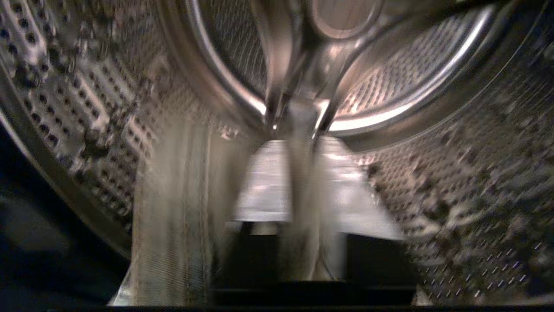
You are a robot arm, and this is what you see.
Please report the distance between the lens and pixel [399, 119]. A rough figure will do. 534 millimeters
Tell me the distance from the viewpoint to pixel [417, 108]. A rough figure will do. 515 millimeters
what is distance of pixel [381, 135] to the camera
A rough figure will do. 545 millimeters
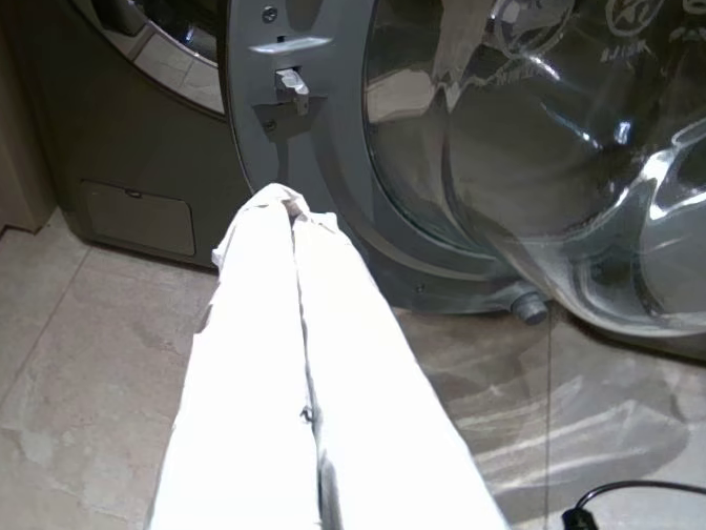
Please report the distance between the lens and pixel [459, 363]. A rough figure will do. 977 millimeters
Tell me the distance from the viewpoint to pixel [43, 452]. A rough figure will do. 828 millimeters
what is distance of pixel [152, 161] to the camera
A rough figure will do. 863 millimeters
